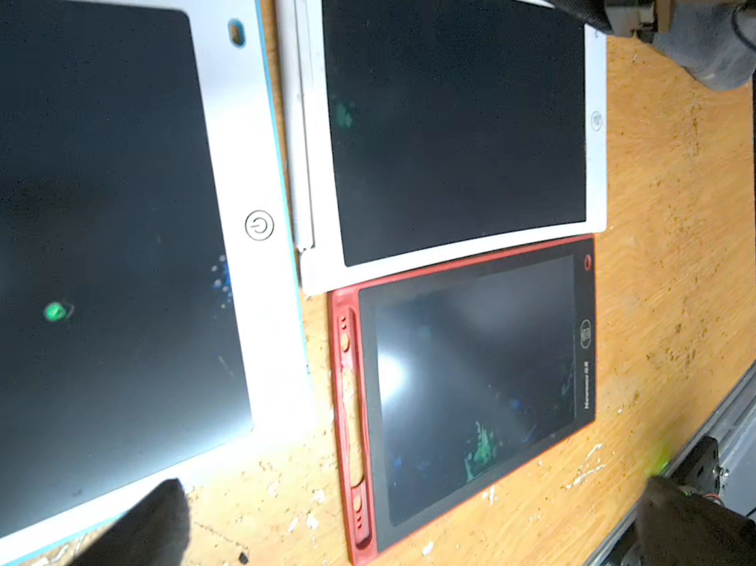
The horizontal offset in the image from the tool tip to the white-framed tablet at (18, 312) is 13 centimetres to the left.
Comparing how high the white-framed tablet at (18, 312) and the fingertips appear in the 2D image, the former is higher.
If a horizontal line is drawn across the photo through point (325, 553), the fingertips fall above it.
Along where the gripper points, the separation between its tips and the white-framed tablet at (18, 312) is 7 centimetres.
